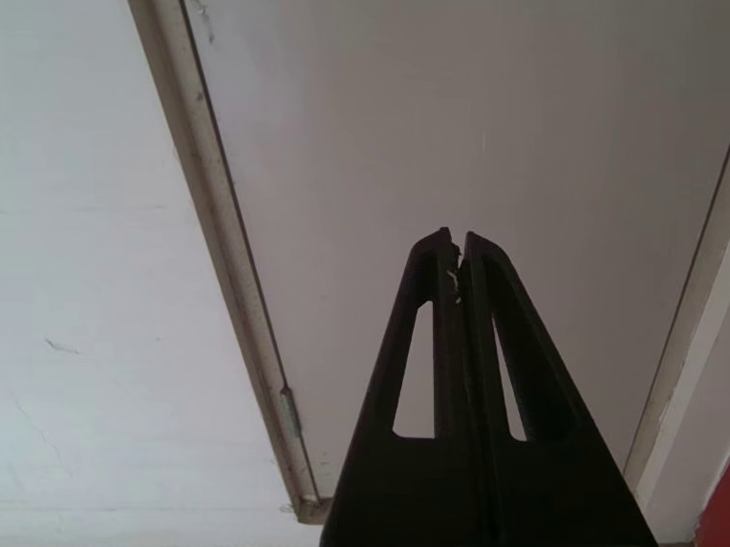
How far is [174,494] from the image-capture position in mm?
1027

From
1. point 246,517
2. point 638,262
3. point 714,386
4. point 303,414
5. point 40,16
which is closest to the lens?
point 40,16

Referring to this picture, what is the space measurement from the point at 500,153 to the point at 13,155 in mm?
471

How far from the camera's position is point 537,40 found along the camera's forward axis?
54.0cm

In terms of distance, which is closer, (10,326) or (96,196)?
(96,196)

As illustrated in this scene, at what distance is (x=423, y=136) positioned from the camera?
0.61 meters

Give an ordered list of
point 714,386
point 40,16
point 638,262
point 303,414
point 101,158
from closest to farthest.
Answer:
point 40,16 → point 101,158 → point 638,262 → point 714,386 → point 303,414

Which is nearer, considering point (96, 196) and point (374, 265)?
point (96, 196)

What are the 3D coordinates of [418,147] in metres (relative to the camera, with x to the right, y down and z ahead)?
(0.054, -0.125, 0.615)

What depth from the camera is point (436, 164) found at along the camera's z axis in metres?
0.63

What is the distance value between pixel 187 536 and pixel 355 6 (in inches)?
38.16

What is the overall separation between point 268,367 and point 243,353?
0.216 ft

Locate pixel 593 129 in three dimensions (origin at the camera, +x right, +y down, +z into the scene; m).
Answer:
(0.222, -0.140, 0.590)

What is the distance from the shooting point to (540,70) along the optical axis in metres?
0.56

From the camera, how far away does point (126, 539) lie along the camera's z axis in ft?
3.77

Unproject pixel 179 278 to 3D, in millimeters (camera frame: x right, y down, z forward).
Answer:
(-205, 5, 709)

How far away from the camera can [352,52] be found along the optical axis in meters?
0.56

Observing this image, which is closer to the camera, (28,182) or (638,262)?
(28,182)

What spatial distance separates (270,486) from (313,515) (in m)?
0.12

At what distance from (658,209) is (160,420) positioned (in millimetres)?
706

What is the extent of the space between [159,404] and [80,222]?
0.31 m

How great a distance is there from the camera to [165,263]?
2.289ft

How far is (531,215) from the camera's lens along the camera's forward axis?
66.0 centimetres
